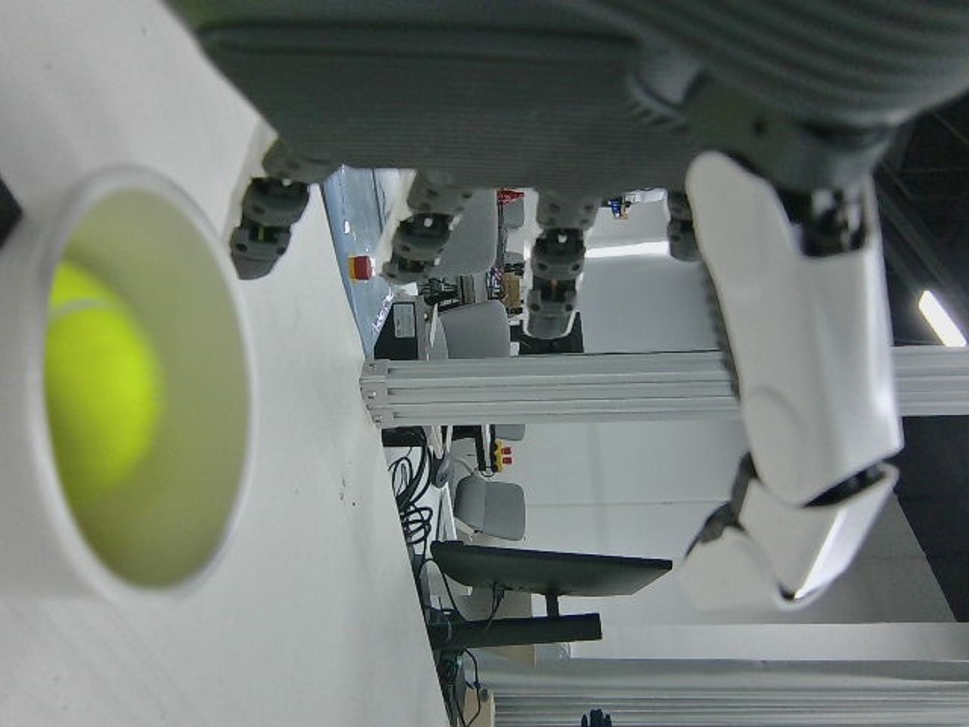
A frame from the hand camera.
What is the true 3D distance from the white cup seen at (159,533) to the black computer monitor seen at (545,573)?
874 mm.
